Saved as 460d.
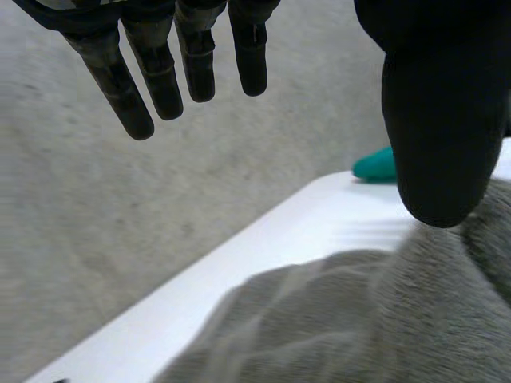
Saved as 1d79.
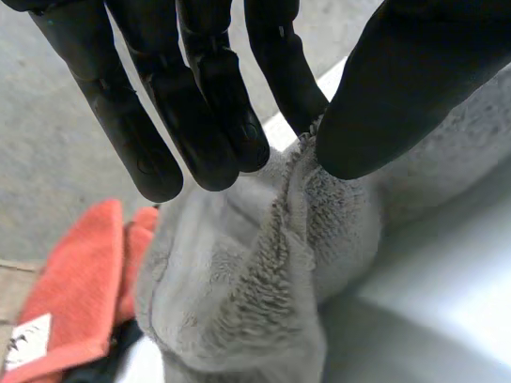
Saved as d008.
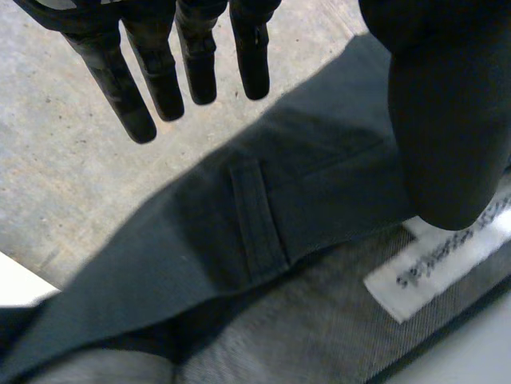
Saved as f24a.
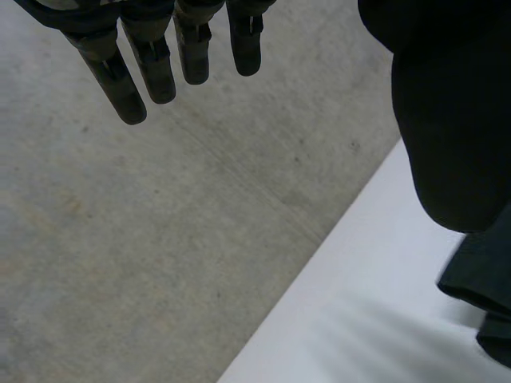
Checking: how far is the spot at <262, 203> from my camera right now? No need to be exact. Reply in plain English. The depth is 0.63 metres.
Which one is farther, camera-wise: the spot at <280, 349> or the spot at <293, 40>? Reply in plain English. The spot at <293, 40> is farther.
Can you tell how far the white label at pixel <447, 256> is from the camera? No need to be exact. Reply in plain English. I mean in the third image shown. Close to 0.10 metres.
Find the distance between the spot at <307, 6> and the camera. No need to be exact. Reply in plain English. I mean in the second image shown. That's 0.77 metres.
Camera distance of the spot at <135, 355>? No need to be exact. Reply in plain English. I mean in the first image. Depth: 0.41 metres.
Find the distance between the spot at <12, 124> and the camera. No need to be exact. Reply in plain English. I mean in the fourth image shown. That's 0.55 metres.
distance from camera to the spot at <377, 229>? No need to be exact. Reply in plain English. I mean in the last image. Roughly 0.49 metres.
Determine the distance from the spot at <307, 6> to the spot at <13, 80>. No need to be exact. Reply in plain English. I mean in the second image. Approximately 0.56 metres.
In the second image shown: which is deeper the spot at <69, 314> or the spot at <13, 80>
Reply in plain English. It would be the spot at <13, 80>.
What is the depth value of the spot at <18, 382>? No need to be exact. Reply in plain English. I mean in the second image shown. The depth is 0.26 metres.
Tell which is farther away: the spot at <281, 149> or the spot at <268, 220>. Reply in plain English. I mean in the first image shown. Farther: the spot at <281, 149>
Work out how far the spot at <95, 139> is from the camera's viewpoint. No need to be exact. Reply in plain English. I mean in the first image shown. 0.58 metres from the camera.
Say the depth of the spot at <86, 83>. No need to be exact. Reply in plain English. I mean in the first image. 0.58 metres or so.
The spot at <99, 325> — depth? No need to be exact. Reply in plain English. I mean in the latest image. Around 0.55 metres.
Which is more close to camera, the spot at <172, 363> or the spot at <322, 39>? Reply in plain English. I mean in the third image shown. The spot at <172, 363> is in front.
